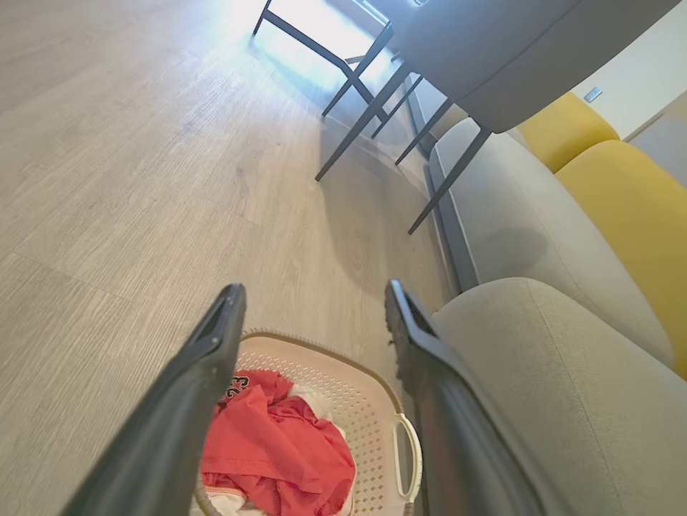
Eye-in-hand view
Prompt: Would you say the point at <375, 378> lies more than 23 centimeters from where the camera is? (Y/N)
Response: Y

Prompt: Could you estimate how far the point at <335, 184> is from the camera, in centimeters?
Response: ~117.3 centimeters

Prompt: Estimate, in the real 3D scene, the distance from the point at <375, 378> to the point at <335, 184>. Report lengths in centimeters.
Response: ~75.6 centimeters

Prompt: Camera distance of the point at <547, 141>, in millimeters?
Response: ~2072 millimeters

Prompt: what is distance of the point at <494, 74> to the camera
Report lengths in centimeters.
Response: ~88.5 centimeters

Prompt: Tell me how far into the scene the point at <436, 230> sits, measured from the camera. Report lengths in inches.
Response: ~56.2 inches

